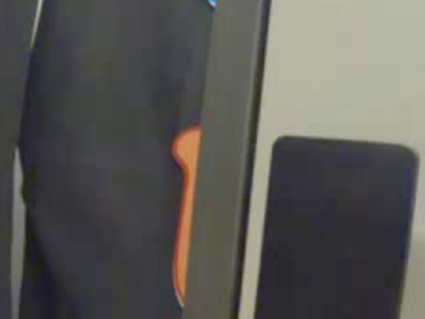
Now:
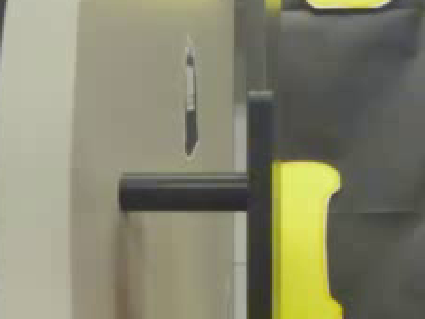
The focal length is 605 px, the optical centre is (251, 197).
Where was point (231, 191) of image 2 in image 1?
moved
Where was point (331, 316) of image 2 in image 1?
out of view
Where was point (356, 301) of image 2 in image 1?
out of view
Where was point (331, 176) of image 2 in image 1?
out of view
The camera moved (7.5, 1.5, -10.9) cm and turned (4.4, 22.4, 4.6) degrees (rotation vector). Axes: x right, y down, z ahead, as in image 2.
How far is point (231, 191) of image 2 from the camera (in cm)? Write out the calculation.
Match in image 1: it moved, so can't triangulate
Estimated depth ≈ 13.1 cm
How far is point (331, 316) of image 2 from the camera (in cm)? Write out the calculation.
Match in image 1: out of view, so can't triangulate
Estimated depth ≈ 79.7 cm
